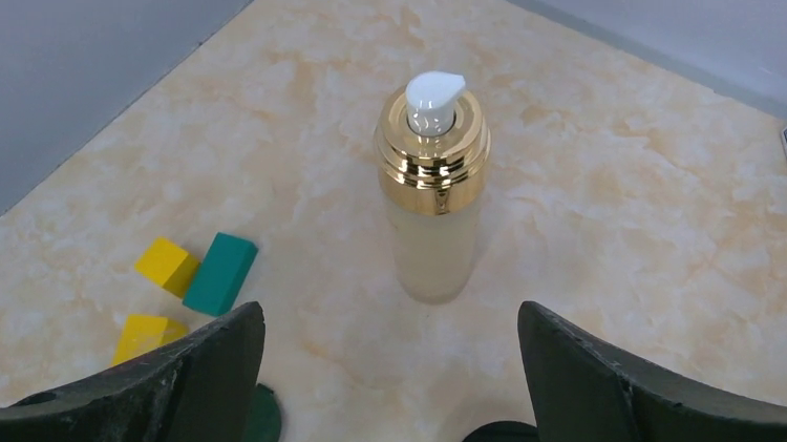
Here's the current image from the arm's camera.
**If the camera's view of one object were obstructed by the other after lining them up, which would be doing the obstructing, the white bottle at <431, 131> or the dark green round disc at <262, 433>?**
the white bottle

**If a visual-servo error is the white bottle at <431, 131>'s pixel position minus the dark green round disc's, does the x part of that error point left or right?**
right

**If you pull the teal block at <215, 286> toward the centre of the photo, on which side of it are you, right or left?**
right

**In Hebrew reading order, which of the teal block at <215, 286> or the white bottle at <431, 131> would be read first?**
the white bottle

**Would a camera move just long enough to touch the dark green round disc be too short to touch the white bottle at <431, 131>?**
no

**To bring the dark green round disc and the gripper together by moving only the gripper, which way should it go in the camera view: right or left?**
left

